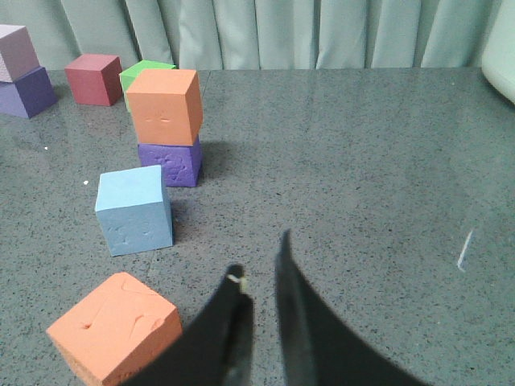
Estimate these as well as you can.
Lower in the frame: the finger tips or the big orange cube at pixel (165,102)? The finger tips.
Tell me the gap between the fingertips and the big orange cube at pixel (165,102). 31.8 cm.
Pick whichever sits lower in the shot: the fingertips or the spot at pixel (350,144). The fingertips.
